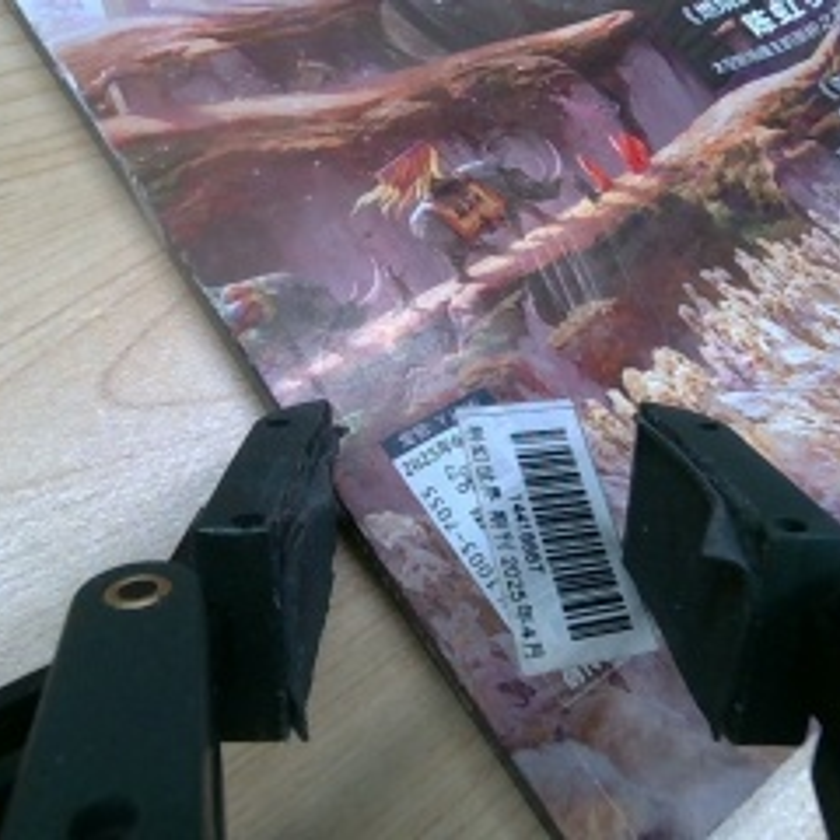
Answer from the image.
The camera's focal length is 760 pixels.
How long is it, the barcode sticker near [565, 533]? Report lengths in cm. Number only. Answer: 3.5
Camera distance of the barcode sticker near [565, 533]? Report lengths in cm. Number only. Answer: 9.8
